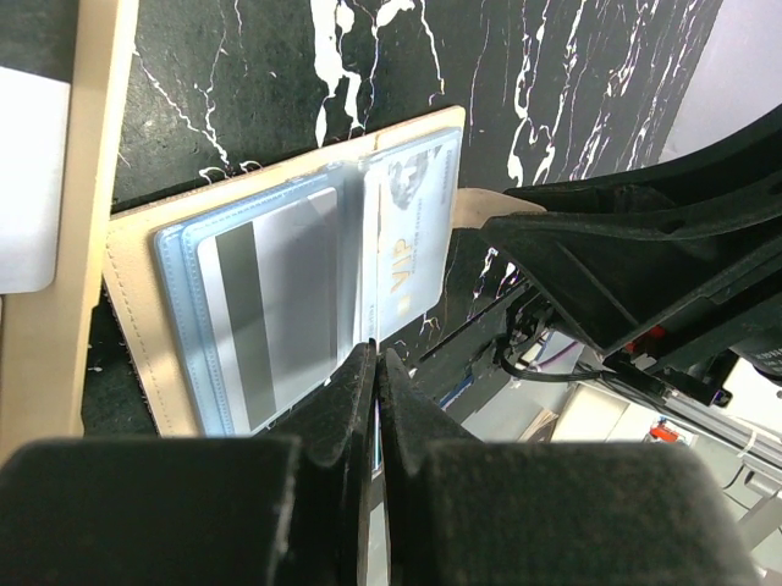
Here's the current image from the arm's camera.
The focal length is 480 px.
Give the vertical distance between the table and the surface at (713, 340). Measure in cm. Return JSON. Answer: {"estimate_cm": 12.6}
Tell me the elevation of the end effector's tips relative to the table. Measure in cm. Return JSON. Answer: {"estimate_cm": 4.9}
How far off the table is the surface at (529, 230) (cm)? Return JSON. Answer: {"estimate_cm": 4.6}
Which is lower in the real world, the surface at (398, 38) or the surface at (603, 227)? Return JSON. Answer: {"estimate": "surface at (398, 38)"}
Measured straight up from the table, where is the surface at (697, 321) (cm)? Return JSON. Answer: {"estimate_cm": 11.9}
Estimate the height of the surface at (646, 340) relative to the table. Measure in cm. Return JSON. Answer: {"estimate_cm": 10.5}
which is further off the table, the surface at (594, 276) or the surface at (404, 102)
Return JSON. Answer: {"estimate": "surface at (594, 276)"}
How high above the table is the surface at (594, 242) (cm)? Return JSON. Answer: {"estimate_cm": 7.2}
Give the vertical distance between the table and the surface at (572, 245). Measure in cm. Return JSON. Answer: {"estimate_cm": 6.4}
